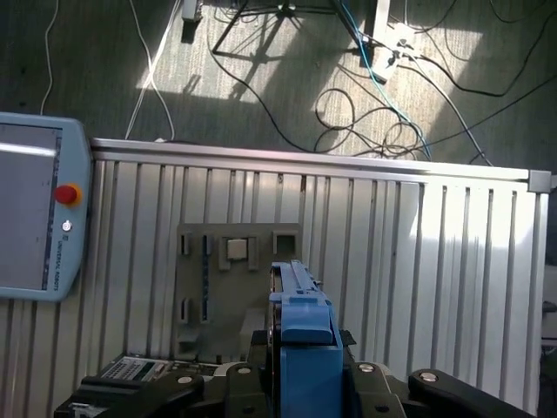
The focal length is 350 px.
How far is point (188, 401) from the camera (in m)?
0.10
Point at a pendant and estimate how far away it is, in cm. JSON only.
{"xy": [35, 210], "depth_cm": 55.2}
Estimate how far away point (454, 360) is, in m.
0.58
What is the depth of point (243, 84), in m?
1.44
